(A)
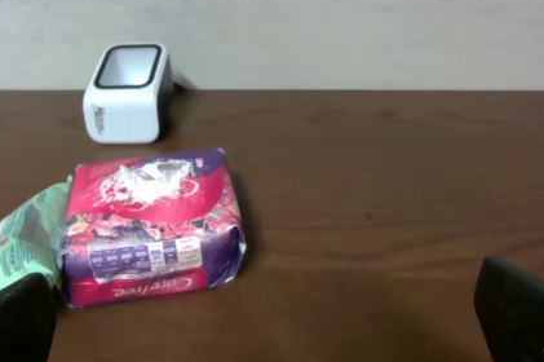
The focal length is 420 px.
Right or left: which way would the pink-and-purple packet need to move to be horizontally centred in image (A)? right
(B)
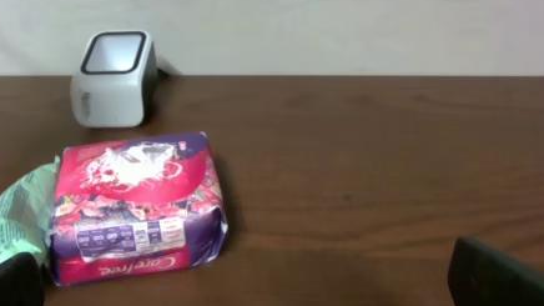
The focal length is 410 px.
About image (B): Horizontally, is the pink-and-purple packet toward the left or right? left
